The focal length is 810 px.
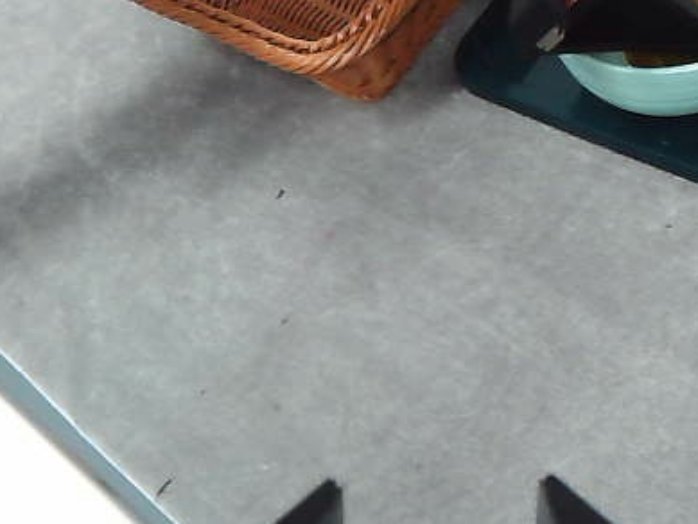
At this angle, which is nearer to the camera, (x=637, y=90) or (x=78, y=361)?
(x=637, y=90)

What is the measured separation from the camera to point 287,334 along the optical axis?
1.259ft

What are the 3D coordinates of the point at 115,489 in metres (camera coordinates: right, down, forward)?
(-0.106, 0.104, 0.379)

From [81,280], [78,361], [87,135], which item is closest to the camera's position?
[78,361]

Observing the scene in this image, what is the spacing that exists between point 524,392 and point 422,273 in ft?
0.257

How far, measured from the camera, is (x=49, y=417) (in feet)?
1.366

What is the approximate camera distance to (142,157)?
1.603 ft

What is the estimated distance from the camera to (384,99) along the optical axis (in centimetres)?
44.0

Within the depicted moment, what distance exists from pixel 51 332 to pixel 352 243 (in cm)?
16.9

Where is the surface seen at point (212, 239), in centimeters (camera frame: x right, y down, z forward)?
(-7.1, -1.1, 43.4)

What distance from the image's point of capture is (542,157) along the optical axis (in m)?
0.382

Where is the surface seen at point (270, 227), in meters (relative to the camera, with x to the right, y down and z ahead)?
(-0.040, -0.018, 0.424)

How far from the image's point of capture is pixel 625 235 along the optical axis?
0.343 metres

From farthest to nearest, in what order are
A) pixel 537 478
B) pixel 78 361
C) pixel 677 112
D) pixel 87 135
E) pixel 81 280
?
pixel 87 135 → pixel 81 280 → pixel 78 361 → pixel 677 112 → pixel 537 478

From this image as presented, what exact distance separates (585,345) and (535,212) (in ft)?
0.237

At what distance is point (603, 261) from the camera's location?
1.118ft

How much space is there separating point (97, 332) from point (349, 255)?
0.455 ft

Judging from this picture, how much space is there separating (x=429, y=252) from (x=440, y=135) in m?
0.069

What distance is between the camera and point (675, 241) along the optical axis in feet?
1.091

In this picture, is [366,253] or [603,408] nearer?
[603,408]

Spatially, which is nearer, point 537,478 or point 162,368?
point 537,478

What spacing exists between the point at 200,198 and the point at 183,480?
6.25 inches

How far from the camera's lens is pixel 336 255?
1.303 feet
